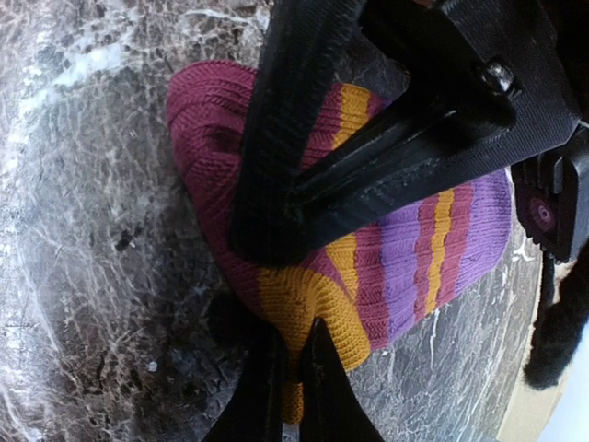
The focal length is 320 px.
Give me the range from the camera to pixel <151, 137>. Use centimeters. Roughly is fine. Don't use digits. seven centimetres
Give me the range from the camera to pixel <100, 164>. Use centimeters. Roughly is fine. Don't use digits. seven centimetres
Give me the range from the camera to pixel <51, 313>. Use centimeters. Roughly is fine. Don't use digits. six centimetres
Give me the range from the camera to pixel <91, 60>. Use centimeters. Roughly is fine. Don't use digits. six centimetres
Give me the range from the camera to pixel <379, 73>. Use centimeters. Roughly is fine. Don't use digits. eleven centimetres
